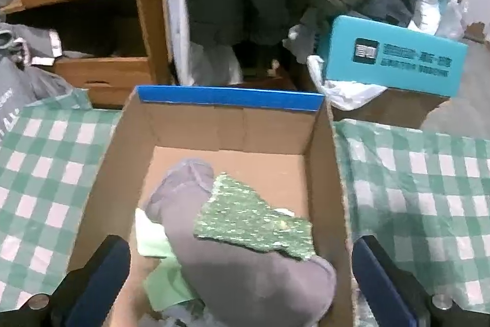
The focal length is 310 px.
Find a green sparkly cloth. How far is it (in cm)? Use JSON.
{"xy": [251, 224], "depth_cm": 26.4}
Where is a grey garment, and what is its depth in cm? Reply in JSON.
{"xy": [256, 281], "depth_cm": 24.0}
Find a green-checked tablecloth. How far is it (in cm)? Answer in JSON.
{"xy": [441, 216], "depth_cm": 36.0}
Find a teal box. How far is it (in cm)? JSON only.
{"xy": [391, 57], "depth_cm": 55.0}
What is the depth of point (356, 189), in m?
0.363
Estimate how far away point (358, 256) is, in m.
0.105
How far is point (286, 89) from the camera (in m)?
0.805
